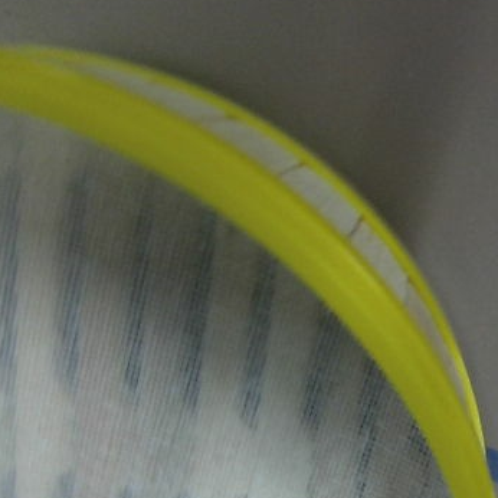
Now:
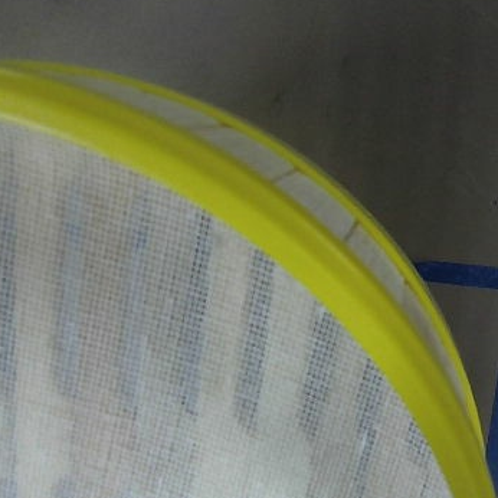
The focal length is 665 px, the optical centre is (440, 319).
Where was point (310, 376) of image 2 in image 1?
moved
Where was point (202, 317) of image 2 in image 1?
moved
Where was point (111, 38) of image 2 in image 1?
out of view
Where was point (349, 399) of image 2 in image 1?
moved
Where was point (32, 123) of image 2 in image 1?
moved
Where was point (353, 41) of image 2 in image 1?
out of view
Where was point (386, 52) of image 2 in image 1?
out of view
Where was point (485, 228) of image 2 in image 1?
out of view
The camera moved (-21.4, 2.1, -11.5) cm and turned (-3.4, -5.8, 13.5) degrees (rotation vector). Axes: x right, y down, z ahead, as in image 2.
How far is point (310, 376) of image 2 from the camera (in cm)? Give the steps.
Same point in image 1: it moved, so can't triangulate
Depth: about 15.6 cm
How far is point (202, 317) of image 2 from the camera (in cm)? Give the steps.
Same point in image 1: it moved, so can't triangulate
Depth: about 15.2 cm
